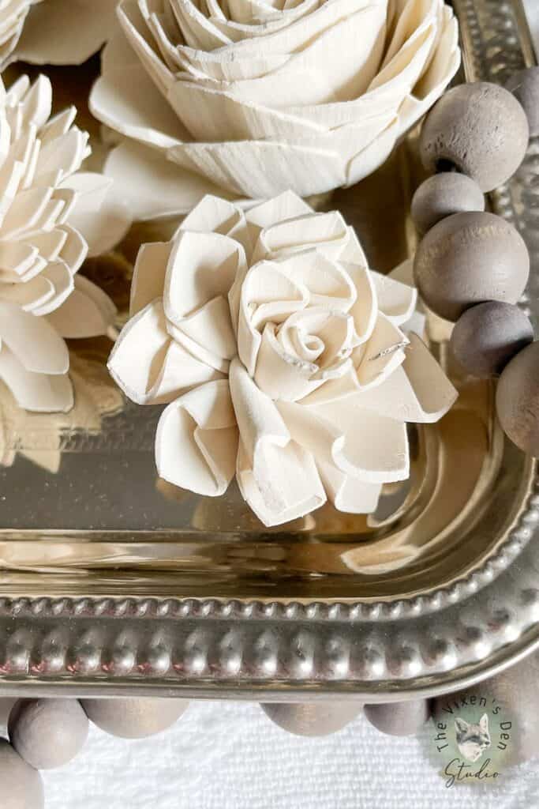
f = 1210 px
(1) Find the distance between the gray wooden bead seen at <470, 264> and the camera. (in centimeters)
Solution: 21.5 cm
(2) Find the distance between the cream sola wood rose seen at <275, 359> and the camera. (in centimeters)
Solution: 19.8 cm
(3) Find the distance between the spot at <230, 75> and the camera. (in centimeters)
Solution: 20.9 cm
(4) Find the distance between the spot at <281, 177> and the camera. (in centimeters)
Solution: 22.6 cm
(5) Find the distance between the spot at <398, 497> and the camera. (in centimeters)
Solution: 22.8 cm
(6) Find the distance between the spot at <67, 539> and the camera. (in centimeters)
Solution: 22.8 cm
